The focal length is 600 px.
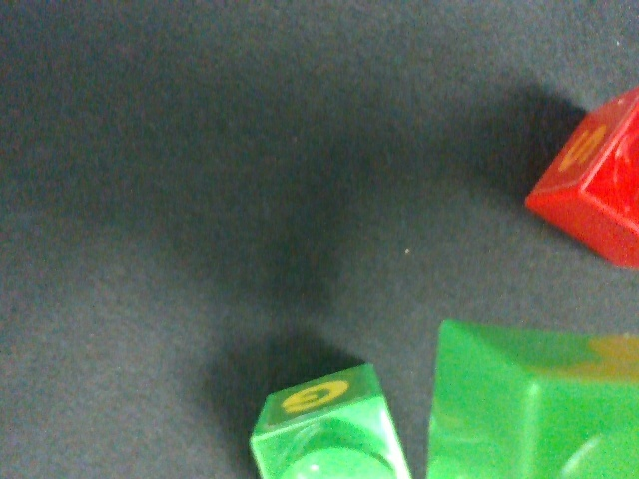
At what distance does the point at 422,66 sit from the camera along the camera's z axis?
0.17 metres

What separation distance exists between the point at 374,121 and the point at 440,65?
0.077ft

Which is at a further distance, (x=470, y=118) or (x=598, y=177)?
(x=470, y=118)

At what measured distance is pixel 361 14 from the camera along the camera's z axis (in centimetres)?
16.9

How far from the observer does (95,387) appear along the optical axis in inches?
6.79

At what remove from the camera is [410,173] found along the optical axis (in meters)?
0.17

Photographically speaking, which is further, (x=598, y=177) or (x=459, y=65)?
(x=459, y=65)

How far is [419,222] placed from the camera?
0.17 m

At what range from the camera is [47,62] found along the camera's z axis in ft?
0.57

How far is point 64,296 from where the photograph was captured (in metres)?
0.17

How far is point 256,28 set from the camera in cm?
17.0

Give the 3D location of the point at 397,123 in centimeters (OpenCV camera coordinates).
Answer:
(2.1, -3.3, 16.9)

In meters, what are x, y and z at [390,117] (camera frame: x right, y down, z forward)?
(0.020, -0.034, 0.169)

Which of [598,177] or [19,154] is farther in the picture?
[19,154]

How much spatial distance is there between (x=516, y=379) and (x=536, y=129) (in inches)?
4.30

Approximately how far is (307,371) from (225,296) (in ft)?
0.10

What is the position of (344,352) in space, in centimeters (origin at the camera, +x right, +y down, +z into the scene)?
(0.7, 3.1, 17.0)

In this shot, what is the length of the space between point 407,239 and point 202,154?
0.206ft

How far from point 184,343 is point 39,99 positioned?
80 millimetres

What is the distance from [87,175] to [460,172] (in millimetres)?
105

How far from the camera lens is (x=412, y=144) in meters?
0.17
